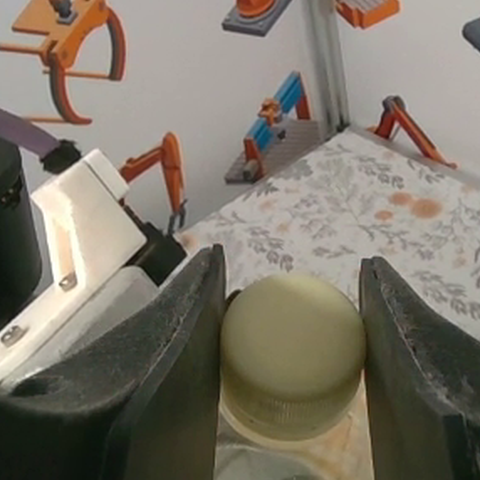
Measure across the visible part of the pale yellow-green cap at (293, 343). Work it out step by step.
True size ≈ 3.3 cm
Edge pixels: (293, 274), (293, 440)
Apparent size = 440 − 274 = 166 px
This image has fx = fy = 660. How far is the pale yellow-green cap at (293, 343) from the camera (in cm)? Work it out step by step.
Depth = focal length × true size ÷ apparent size = 660 × 3.3 ÷ 166 = 13.1 cm
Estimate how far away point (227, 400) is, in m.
0.136
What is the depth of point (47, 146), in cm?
17.7
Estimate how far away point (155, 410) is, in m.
0.074
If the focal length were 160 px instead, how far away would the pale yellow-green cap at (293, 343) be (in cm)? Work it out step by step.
Depth = focal length × true size ÷ apparent size = 160 × 3.3 ÷ 166 = 3.2 cm
